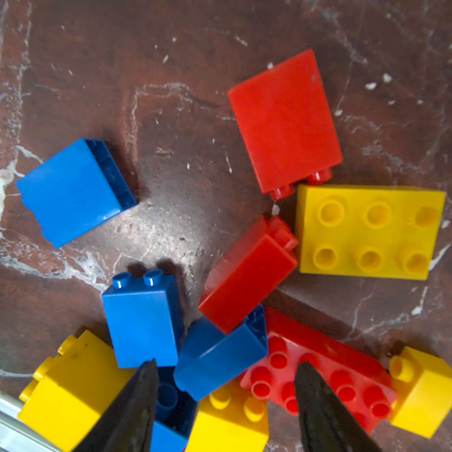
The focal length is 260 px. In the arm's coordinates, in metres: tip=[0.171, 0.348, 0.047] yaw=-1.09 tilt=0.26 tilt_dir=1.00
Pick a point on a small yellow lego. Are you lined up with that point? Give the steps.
Small yellow lego: at (80, 380)
Going straight down, the gripper lands at: (223, 359)
Offset right in the picture ≈ -0.069 m
Offset up in the picture ≈ -0.024 m
Picture right, in the arm's axes = (cos(yaw), sin(yaw)) = (cos(-1.09), sin(-1.09)) = (0.462, -0.887)
Picture up, in the arm's axes = (-sin(yaw), cos(yaw)) = (0.887, 0.462)
Move = offset right × picture right + offset up × picture up = -0.069 × (0.462, -0.887) + (-0.024) × (0.887, 0.462) = (-0.053, 0.050) m
Goal = tip + move = (0.171, 0.348) + (-0.053, 0.050) = (0.118, 0.398) m
Length of the move = √((-0.053)² + 0.050²) = 0.073 m
Lined up (within 0.02 m)? 0.073 ≥ 0.02, so no
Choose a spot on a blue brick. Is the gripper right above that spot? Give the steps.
Blue brick: at (75, 192)
Going straight down, the gripper lands at: (223, 359)
Offset right in the picture ≈ -0.064 m
Offset up in the picture ≈ 0.058 m
Picture right, in the arm's axes = (cos(yaw), sin(yaw)) = (cos(-1.09), sin(-1.09)) = (0.462, -0.887)
Picture up, in the arm's axes = (-sin(yaw), cos(yaw)) = (0.887, 0.462)
Move = offset right × picture right + offset up × picture up = -0.064 × (0.462, -0.887) + 0.058 × (0.887, 0.462) = (0.022, 0.084) m
Goal = tip + move = (0.171, 0.348) + (0.022, 0.084) = (0.193, 0.432) m
Length of the move = √(0.022² + 0.084²) = 0.087 m
Lined up (within 0.02 m)? 0.087 ≥ 0.02, so no
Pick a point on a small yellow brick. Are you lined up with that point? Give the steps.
Small yellow brick: at (366, 231)
Going straight down, the gripper lands at: (223, 359)
Offset right in the picture ≈ 0.053 m
Offset up in the picture ≈ 0.047 m
Picture right, in the arm's axes = (cos(yaw), sin(yaw)) = (cos(-1.09), sin(-1.09)) = (0.462, -0.887)
Picture up, in the arm's axes = (-sin(yaw), cos(yaw)) = (0.887, 0.462)
Move = offset right × picture right + offset up × picture up = 0.053 × (0.462, -0.887) + 0.047 × (0.887, 0.462) = (0.066, -0.025) m
Goal = tip + move = (0.171, 0.348) + (0.066, -0.025) = (0.237, 0.323) m
Length of the move = √(0.066² + (-0.025)²) = 0.071 m
Lined up (within 0.02 m)? 0.071 ≥ 0.02, so no
